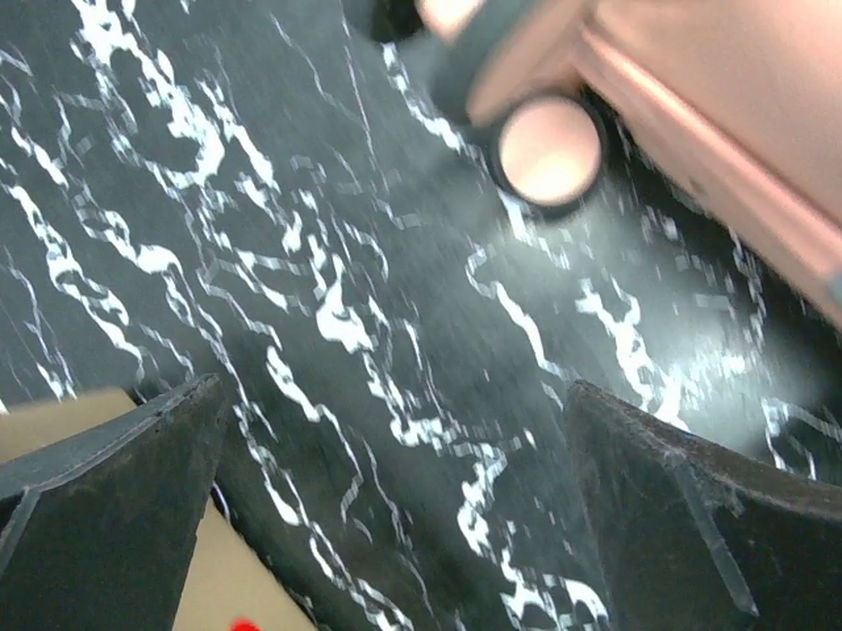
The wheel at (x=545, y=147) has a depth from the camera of 28.4 cm.
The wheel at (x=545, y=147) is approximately 5.6 cm in width.
